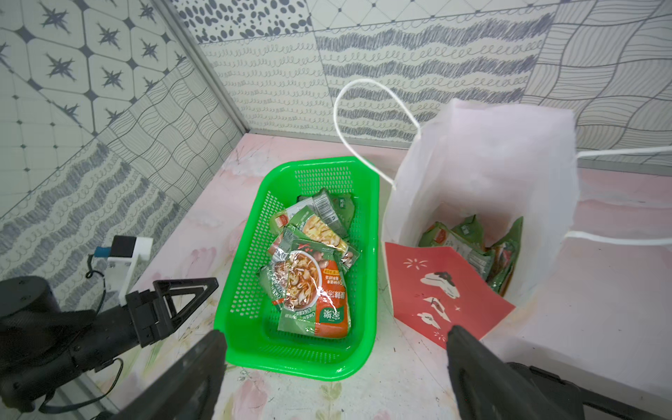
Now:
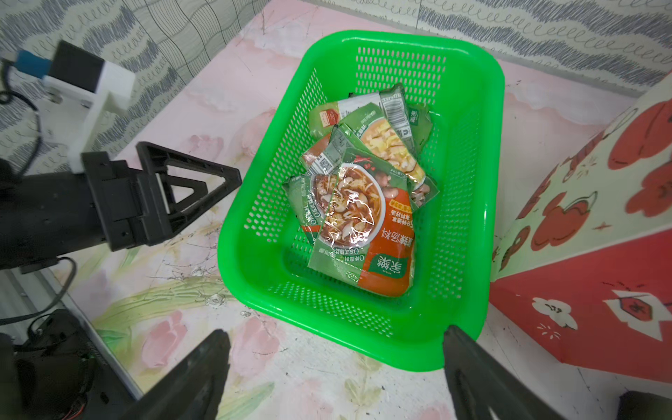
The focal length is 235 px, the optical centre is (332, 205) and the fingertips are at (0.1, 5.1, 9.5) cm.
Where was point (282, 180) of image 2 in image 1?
[255, 271]
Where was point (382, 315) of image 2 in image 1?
[334, 353]
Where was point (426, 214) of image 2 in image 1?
[356, 271]
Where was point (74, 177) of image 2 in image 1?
[122, 308]
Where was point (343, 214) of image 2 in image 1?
[297, 286]
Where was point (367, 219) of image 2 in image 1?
[312, 285]
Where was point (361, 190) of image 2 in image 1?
[305, 267]
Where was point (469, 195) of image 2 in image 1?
[375, 252]
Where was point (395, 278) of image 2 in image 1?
[338, 323]
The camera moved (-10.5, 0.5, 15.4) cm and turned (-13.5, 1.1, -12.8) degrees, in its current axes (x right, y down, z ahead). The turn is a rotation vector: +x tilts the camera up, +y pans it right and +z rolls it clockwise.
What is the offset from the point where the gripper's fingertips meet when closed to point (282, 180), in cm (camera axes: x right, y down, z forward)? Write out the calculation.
In image 1: (255, 271)
Lens distortion: small
With the camera's turn undone = (255, 271) rotated by (13.5, -1.1, 12.8) degrees = (246, 196)
Disparity in x = 246 − 282 = -36 px
Pixels from centre = 246 − 332 = -86 px
Depth = (focal length × move right − pixels from centre × move ahead) / disparity = (235 × (-10.5) − (-86) × 15.4) / (-36) = (-2467.5 − (-1324.4)) / (-36) = -1143.1 / (-36) = 31.8 cm
Right of the camera ≈ -6.8 cm
Down from the camera ≈ -3.1 cm
From the fingertips = (right, down, depth) − fingertips = (-6.8, -3.1, 31.8) − (0.1, 5.1, 9.5) = (-6.9, -8.2, 22.3) cm
Between the fingers? no
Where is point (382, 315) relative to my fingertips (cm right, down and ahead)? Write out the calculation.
In image 1: (334, 353)
Lens distortion: small
With the camera's turn undone = (334, 353) rotated by (13.5, -1.1, 12.8) degrees = (306, 282)
Disparity in x = 306 − 382 = -76 px
Pixels from centre = 306 − 332 = -26 px
Depth = (focal length × move right − pixels from centre × move ahead) / disparity = (235 × (-10.5) − (-26) × 15.4) / (-76) = (-2467.5 − (-400.4)) / (-76) = -2067.1 / (-76) = 27.2 cm
Right of the camera ≈ 5.7 cm
Down from the camera ≈ 11.8 cm
From the fingertips = (right, down, depth) − fingertips = (5.7, 11.8, 27.2) − (0.1, 5.1, 9.5) = (5.6, 6.7, 17.7) cm
Between the fingers? no
